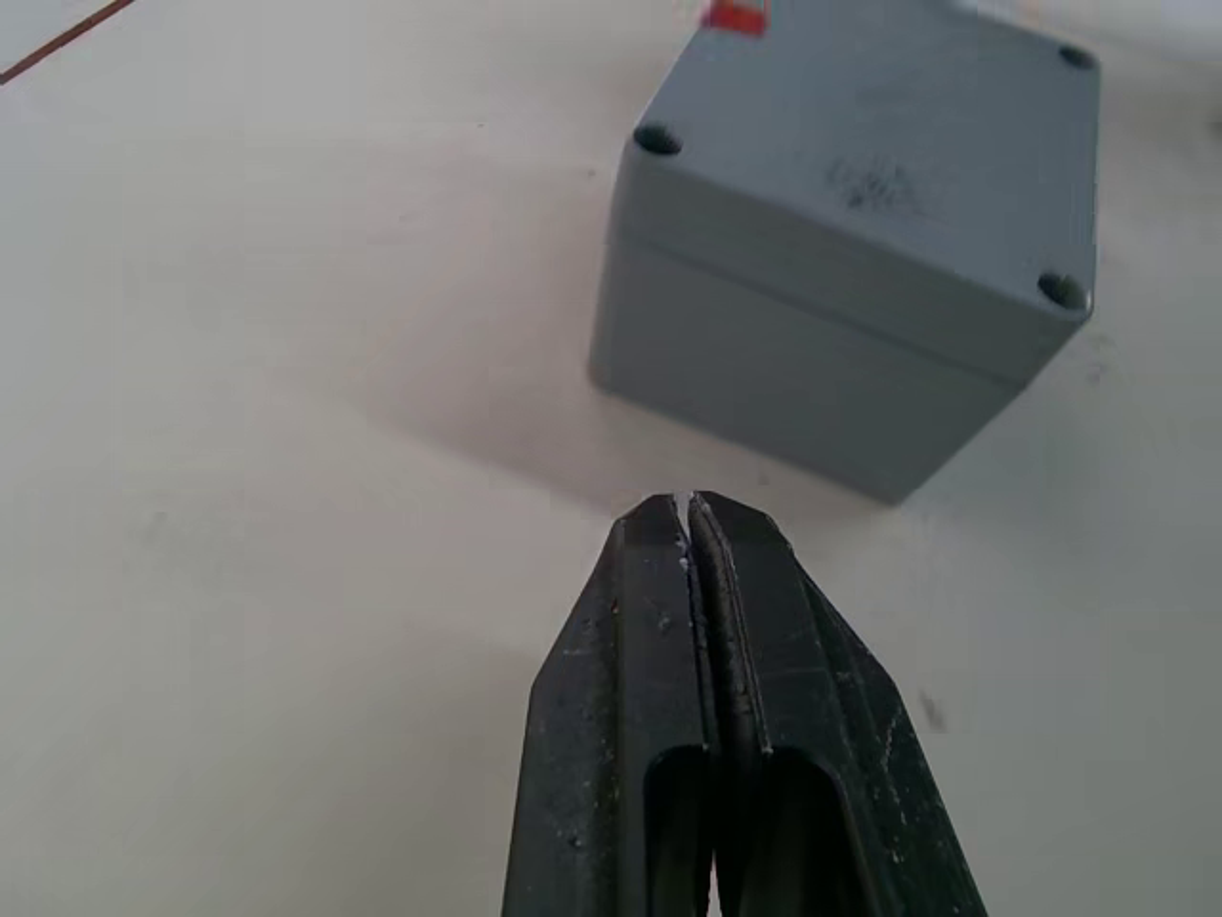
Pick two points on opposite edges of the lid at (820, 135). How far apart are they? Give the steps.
Physical size ≈ 6.9 cm
Edge pixels: (667, 81), (1093, 234)
Size in pixels = √((1093 − 667)² + (234 − 81)²) = 453 px
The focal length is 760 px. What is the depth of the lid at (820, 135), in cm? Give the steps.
Distance from the camera = focal length × physical size / size in pixels = 760 × 6.9 / 453 = 11.6 cm
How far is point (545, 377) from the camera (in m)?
0.151
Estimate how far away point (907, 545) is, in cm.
14.5
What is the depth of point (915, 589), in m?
0.140
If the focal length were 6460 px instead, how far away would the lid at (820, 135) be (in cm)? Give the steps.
Distance from the camera = focal length × physical size / size in pixels = 6460 × 6.9 / 453 = 98.4 cm
